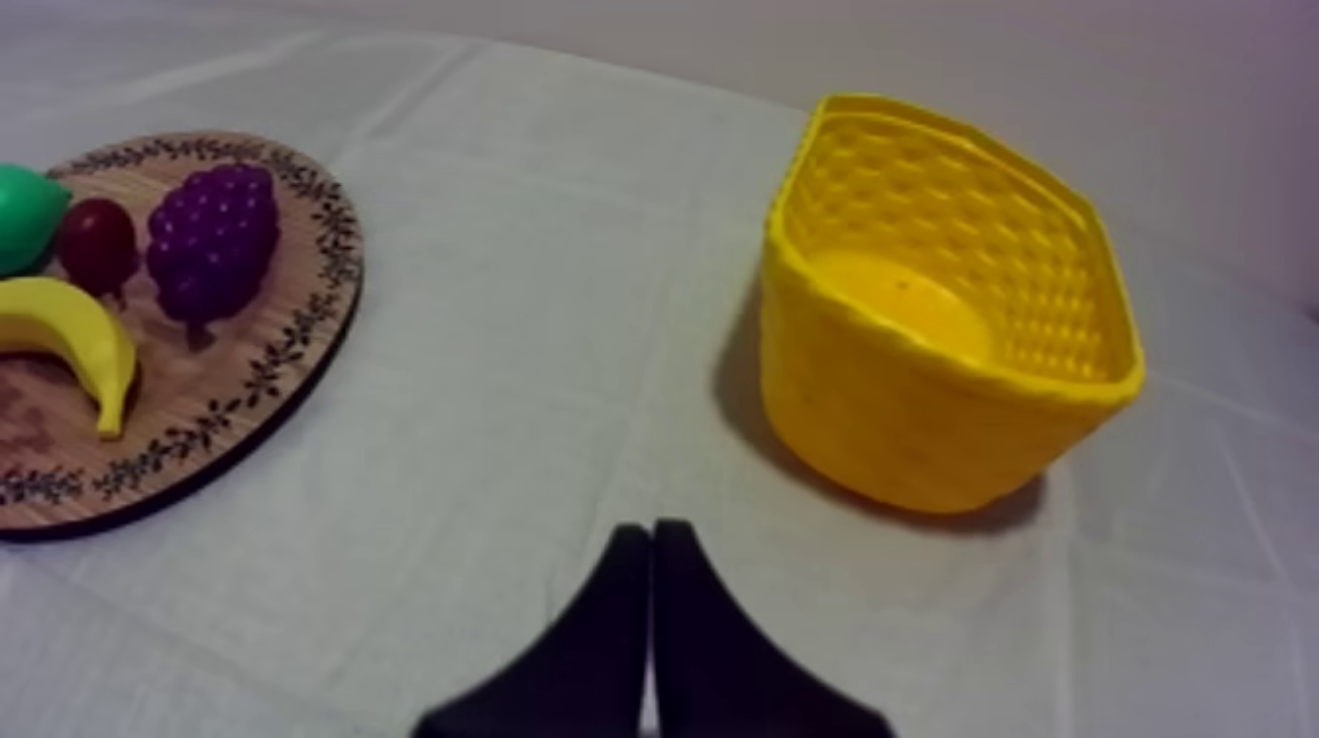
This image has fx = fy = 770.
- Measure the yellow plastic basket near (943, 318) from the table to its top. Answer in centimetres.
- 10.6 cm.
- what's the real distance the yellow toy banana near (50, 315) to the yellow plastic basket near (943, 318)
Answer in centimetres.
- 49.5 cm.
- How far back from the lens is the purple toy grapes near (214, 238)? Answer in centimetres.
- 30.9 cm.
